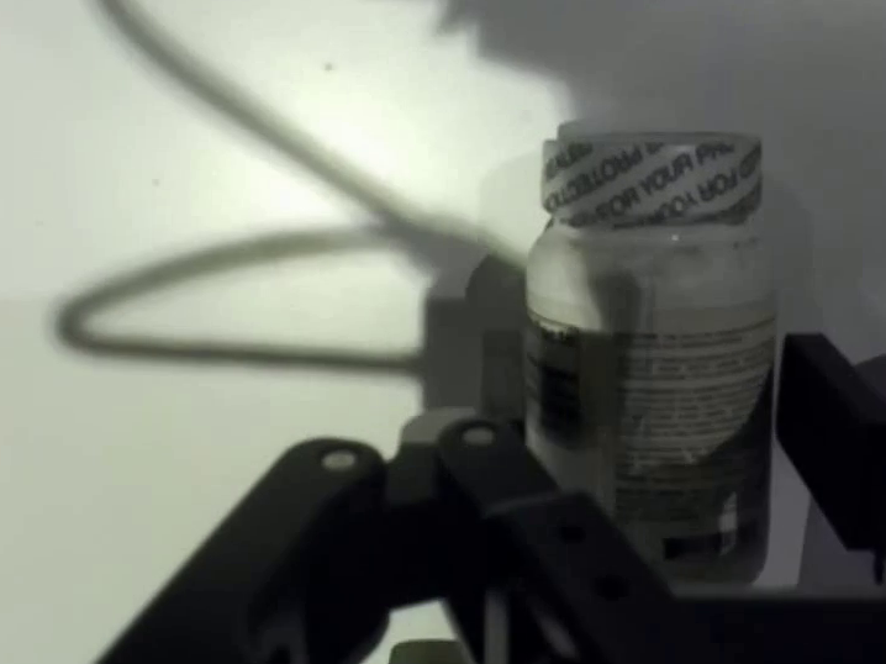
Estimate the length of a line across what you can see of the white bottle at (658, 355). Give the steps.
Real span ≈ 4.3 cm
Endpoints: (524, 351), (777, 360)
Span in pixels = sqrt((777 - 524)^2 + (360 - 351)^2) = 253 px
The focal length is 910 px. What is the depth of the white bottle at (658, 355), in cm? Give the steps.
Distance = focal length * real span / span in pixels = 910 * 4.3 / 253 = 15.5 cm
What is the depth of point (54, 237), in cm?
19.7
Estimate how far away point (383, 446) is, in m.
0.206
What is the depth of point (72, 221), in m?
0.196
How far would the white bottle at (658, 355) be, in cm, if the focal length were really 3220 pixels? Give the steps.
Distance = focal length * real span / span in pixels = 3220 * 4.3 / 253 = 54.7 cm
